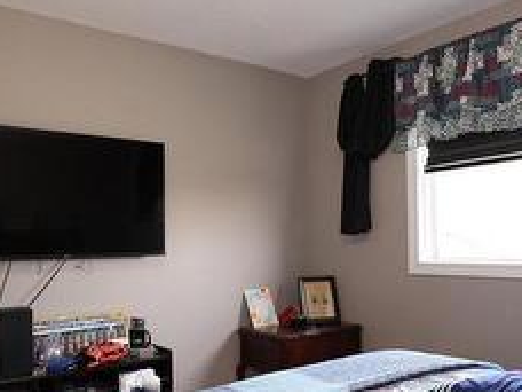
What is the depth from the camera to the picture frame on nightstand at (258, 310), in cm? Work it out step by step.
Edges: (256, 285), (265, 330)
True size across the view ≈ 31.1 cm
Size in the image = √((265 - 256)² + (330 - 285)²) = 46 px
Focal length ≈ 500 px
Depth = focal length · true size / size in the image = 500 · 31.1 / 46 = 338.0 cm
